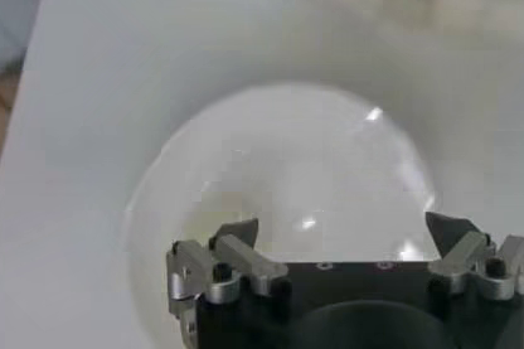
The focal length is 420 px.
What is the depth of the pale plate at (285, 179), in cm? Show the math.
Physical span ≈ 28.8 cm
Opposite edges: (126, 218), (420, 158)
Span in the image = √((420 − 126)² + (218 − 158)²) = 300 px
Depth = focal length × physical span / span in the image = 420 × 28.8 / 300 = 40.3 cm
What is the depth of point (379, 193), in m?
0.44
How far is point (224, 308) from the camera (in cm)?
14.1
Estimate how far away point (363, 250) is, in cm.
44.4
